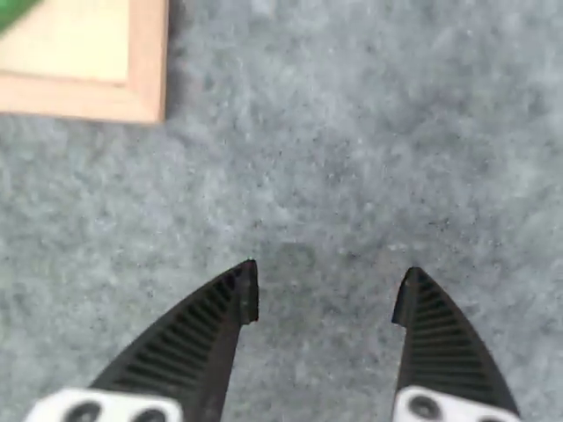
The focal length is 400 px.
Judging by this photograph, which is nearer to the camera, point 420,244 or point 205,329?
point 205,329

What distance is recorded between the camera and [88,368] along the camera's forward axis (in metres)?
0.128

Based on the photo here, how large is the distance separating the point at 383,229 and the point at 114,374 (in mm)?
95

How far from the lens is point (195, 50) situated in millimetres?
125

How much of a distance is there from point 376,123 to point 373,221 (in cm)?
3.3

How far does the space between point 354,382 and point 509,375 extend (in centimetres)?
6.3

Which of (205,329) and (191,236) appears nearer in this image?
(205,329)

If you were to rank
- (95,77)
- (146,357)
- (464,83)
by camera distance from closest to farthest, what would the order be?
(146,357)
(95,77)
(464,83)

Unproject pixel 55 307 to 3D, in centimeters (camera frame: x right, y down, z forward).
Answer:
(-6.9, 3.2, 12.5)

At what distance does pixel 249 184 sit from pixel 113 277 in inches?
2.05

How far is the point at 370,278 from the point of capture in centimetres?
14.1

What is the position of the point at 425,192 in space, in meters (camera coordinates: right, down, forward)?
(0.052, -0.005, 0.141)

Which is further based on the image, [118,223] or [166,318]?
[118,223]

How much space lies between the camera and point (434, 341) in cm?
9.3

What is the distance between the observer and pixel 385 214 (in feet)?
0.458

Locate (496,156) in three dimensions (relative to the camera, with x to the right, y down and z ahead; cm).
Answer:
(7.9, -1.8, 14.4)

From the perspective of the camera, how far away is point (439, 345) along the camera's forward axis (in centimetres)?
9.2

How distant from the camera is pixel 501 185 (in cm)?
14.6

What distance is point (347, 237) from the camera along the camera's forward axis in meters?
0.138

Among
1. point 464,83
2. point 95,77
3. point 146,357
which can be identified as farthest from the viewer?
point 464,83

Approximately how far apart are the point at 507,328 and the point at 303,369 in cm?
8.0

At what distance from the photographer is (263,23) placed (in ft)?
0.419
